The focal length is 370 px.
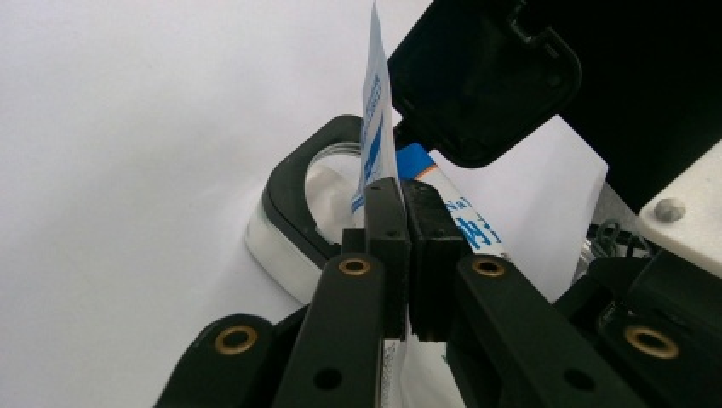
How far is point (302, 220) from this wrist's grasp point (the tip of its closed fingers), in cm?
5.9

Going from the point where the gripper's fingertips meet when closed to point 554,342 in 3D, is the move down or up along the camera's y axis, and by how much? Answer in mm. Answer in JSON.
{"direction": "down", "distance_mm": 19}

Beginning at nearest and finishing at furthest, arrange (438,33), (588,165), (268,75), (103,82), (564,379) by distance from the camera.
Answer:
(564,379) → (438,33) → (103,82) → (268,75) → (588,165)

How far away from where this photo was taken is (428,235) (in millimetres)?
83

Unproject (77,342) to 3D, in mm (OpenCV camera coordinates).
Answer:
(-136, 66, 176)

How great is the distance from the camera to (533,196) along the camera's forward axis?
1.148 feet

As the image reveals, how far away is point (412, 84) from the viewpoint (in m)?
0.18

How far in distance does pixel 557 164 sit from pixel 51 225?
41.8cm

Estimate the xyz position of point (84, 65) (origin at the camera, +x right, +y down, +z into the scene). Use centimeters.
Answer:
(-17.1, -8.6, 22.6)

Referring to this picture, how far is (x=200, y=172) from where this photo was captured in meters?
0.23

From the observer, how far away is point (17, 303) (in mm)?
172

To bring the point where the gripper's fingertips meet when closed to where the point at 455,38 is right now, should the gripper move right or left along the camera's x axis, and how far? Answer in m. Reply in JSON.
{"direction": "right", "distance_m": 0.032}

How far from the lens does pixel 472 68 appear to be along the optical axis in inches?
6.59

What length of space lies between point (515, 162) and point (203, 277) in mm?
293

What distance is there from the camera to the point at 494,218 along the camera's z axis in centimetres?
31.8

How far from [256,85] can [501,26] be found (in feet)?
0.59

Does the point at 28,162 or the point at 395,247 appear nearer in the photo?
the point at 395,247

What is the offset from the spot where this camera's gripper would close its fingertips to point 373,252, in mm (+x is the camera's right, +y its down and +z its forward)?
(-7, 9, -29)

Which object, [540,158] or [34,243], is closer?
[34,243]

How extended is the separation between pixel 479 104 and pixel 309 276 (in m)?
0.12

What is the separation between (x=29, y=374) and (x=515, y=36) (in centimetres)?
25.9

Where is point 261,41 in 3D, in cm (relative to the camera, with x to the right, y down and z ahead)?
(-7.8, -12.8, 28.9)

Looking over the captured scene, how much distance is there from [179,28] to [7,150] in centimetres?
13.3

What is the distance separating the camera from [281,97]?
0.28 meters

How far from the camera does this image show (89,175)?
0.20m

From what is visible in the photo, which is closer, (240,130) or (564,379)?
(564,379)

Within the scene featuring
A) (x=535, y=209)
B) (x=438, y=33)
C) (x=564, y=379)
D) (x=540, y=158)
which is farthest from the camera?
(x=540, y=158)
